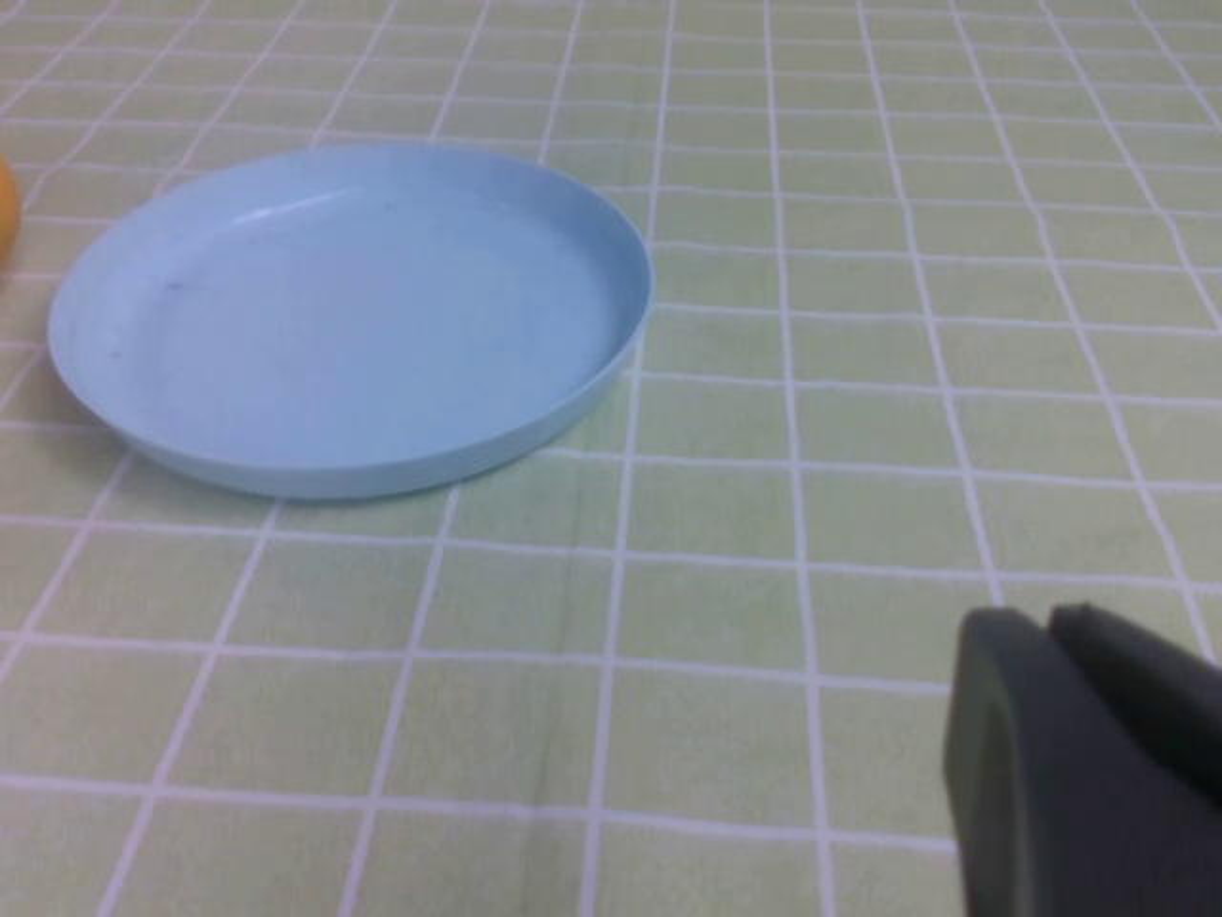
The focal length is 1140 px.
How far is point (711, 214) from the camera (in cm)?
43.1
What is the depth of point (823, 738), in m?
0.264
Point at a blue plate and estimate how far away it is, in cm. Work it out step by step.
Pixel: (575, 365)
Endpoints: (51, 352), (649, 293)
Apparent span = √((649 − 51)² + (352 − 293)²) = 601 px
Actual span ≈ 17.8 cm
Distance from the camera = focal length × actual span ÷ apparent span = 1140 × 17.8 ÷ 601 = 33.8 cm
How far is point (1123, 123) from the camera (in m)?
0.490
